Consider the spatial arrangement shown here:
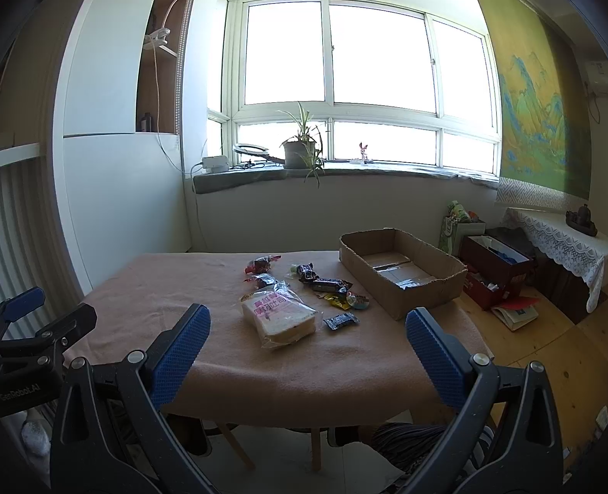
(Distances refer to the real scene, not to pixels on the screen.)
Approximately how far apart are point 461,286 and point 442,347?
0.377 meters

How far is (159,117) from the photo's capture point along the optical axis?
76.9 centimetres

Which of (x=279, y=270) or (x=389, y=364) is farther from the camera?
(x=279, y=270)

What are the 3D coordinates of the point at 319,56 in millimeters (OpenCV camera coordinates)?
(110, -1414, 1344)

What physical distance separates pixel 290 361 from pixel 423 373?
17.5 cm

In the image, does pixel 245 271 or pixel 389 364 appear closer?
pixel 389 364

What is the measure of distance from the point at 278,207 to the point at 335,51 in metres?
1.394

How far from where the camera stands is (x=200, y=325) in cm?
9.8

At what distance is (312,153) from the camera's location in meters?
0.787

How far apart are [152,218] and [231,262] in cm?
41.8

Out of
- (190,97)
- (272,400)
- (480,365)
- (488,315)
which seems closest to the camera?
(480,365)

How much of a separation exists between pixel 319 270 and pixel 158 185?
26.92 inches

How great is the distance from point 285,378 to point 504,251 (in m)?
1.033

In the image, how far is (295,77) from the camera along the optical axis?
55.73 inches

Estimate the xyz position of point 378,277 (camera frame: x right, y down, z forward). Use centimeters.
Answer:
(12.3, 5.0, 37.6)

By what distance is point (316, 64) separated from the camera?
1371mm

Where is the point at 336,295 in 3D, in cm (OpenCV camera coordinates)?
(5.8, 8.7, 41.5)

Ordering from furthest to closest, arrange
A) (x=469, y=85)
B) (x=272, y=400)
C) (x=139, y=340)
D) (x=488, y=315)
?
(x=469, y=85)
(x=488, y=315)
(x=139, y=340)
(x=272, y=400)

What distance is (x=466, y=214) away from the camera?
856mm

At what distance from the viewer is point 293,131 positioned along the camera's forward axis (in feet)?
5.105

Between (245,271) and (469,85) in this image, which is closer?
(245,271)

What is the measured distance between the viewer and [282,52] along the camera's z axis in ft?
4.370

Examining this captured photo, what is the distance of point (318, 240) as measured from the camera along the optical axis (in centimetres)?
101.8
